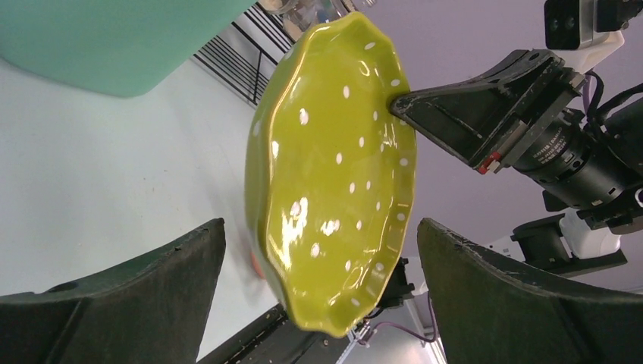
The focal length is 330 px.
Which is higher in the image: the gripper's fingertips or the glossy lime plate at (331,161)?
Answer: The glossy lime plate at (331,161).
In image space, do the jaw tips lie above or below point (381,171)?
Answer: Below.
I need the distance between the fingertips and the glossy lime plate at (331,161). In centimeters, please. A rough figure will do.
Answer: Approx. 6 cm.
